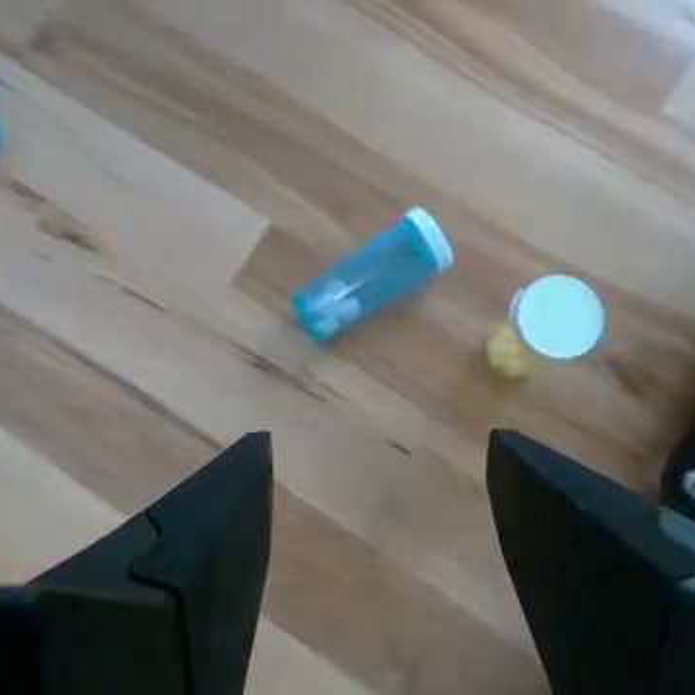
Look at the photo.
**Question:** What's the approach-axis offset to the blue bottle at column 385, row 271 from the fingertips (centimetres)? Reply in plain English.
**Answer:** Along where the gripper points, the separation between its tips and the blue bottle at column 385, row 271 is 14.2 cm.

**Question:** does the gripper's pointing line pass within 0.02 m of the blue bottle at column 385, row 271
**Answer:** yes

